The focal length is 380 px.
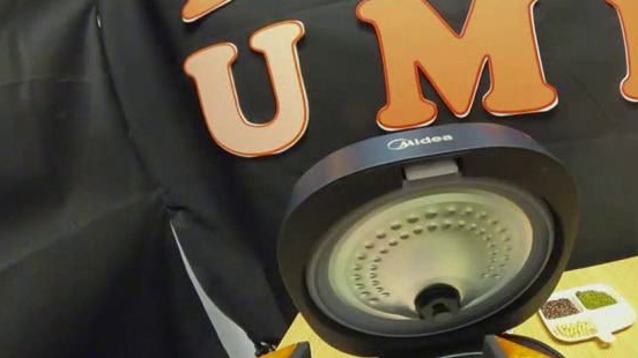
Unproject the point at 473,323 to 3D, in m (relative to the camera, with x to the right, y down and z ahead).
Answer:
(0.145, 0.161, 0.309)

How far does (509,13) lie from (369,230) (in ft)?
1.937

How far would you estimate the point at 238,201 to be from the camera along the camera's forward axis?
0.949 meters

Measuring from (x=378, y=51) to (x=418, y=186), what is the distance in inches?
21.27

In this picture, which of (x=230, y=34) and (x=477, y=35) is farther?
(x=230, y=34)

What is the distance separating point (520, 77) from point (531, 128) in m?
0.115

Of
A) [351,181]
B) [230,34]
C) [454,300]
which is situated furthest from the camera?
[230,34]

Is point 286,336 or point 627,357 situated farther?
point 286,336

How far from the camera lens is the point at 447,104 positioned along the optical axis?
65.0cm

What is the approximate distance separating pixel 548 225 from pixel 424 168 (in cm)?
12.4

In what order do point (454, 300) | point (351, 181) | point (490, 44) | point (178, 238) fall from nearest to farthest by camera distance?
point (351, 181), point (454, 300), point (490, 44), point (178, 238)

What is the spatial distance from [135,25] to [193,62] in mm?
262

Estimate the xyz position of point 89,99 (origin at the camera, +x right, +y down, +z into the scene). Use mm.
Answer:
(-589, -225, 785)

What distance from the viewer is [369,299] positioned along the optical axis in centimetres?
30.7

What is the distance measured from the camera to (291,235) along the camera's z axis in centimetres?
23.6

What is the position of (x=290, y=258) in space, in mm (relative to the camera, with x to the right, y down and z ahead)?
(-21, 62, 250)

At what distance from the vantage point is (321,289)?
0.289m

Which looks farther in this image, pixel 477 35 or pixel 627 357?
pixel 477 35

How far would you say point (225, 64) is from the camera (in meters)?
0.797

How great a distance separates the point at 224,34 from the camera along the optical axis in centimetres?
77.7

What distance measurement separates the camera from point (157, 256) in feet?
2.927

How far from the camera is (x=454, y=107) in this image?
648 millimetres

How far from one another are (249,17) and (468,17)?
467 mm
